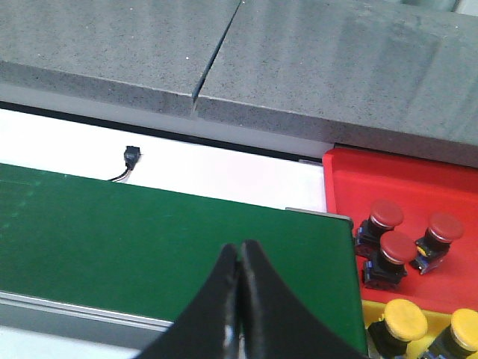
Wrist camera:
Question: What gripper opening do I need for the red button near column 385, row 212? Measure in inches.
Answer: 1.4 inches

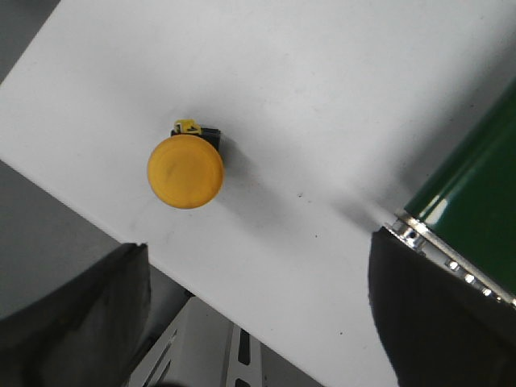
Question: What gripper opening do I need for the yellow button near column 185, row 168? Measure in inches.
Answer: 1.5 inches

